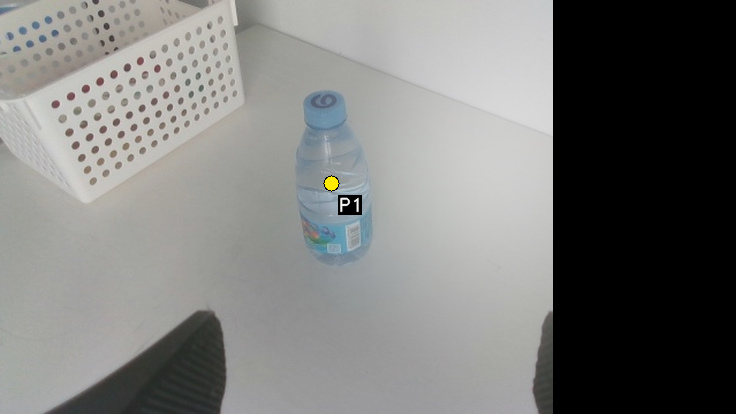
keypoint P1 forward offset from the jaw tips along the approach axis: 29.3 centimetres
